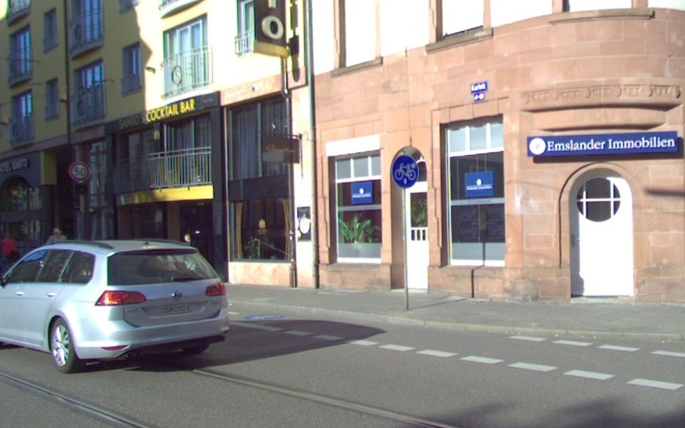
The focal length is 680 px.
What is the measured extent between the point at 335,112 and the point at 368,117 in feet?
3.79

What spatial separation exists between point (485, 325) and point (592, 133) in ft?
13.7

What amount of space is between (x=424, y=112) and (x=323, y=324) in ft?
16.9

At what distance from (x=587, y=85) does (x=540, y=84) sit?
833mm

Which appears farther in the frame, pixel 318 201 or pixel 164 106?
pixel 164 106

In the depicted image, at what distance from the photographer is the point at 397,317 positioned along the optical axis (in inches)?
441

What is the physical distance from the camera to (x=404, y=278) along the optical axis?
1506 centimetres

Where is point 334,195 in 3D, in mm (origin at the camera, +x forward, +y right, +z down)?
(16619, -166, -446)

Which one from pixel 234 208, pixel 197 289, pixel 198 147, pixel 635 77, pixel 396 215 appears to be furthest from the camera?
pixel 198 147

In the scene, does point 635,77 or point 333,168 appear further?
point 333,168

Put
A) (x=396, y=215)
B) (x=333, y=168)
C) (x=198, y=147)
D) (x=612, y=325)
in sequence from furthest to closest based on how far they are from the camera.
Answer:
1. (x=198, y=147)
2. (x=333, y=168)
3. (x=396, y=215)
4. (x=612, y=325)

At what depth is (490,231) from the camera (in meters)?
15.1

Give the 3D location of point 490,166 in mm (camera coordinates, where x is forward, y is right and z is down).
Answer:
(15248, 3414, -1053)

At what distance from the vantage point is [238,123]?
65.1 ft

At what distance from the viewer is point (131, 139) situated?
24861 millimetres

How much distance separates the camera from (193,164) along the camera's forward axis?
68.4 feet

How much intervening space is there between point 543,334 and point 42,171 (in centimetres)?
2603

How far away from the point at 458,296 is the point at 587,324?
3748mm

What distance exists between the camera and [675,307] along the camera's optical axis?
11.2 meters

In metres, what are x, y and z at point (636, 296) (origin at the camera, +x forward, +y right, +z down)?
(11.80, 5.37, 1.47)

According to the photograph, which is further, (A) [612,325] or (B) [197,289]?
(A) [612,325]

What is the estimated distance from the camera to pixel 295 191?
17220 millimetres

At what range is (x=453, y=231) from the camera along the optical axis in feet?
46.3
